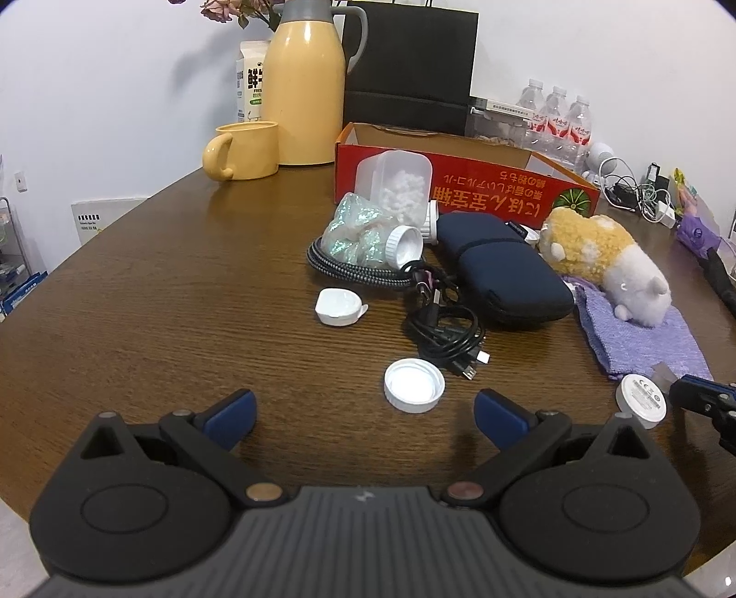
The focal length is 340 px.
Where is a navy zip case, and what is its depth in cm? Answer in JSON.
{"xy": [502, 272], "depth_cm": 21.7}
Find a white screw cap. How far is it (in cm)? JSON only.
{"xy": [414, 385], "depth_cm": 16.4}
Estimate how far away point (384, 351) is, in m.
0.195
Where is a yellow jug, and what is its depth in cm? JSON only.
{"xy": [304, 88], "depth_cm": 44.4}
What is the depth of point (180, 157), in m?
0.768
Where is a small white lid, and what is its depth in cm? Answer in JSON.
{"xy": [338, 307], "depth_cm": 20.5}
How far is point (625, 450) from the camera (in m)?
0.075
